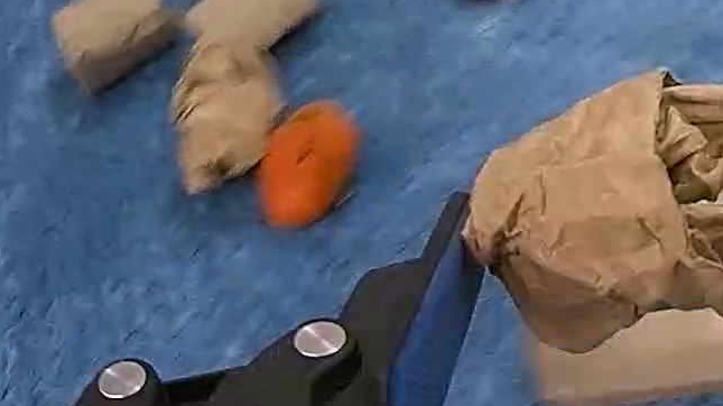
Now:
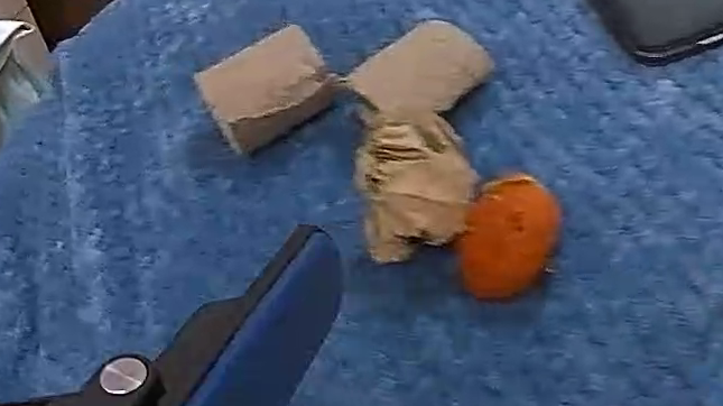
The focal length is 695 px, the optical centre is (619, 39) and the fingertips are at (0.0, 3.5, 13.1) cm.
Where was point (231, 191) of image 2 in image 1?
[78, 127]
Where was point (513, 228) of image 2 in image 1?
[304, 154]
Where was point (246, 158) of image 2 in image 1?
[93, 96]
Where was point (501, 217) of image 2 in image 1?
[296, 144]
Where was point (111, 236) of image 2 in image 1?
out of view
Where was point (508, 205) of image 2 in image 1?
[304, 132]
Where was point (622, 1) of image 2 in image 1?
out of view
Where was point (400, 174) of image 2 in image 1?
[204, 103]
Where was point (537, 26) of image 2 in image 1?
out of view
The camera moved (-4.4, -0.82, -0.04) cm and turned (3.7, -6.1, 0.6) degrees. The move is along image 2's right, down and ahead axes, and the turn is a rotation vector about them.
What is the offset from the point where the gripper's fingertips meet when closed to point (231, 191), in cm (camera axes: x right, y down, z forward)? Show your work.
In image 1: (78, 127)
Lens distortion: too large to triangulate
Depth ~ 24.9 cm
Right of the camera ~ -16.0 cm
Down from the camera ~ 6.2 cm
From the fingertips = (right, down, depth) - fingertips = (-16.0, 6.2, 24.9) - (0.0, 3.5, 13.1) = (-16.0, 2.7, 11.8) cm
Is that point where the fingertips would close? no
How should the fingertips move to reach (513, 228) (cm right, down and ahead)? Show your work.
In image 1: (304, 154)
Lens distortion: too large to triangulate
Depth ~ 21.2 cm
Right of the camera ~ -3.3 cm
Down from the camera ~ 6.0 cm
From the fingertips = (right, down, depth) - fingertips = (-3.3, 6.0, 21.2) - (0.0, 3.5, 13.1) = (-3.3, 2.5, 8.1) cm
Is that point where the fingertips would close? no
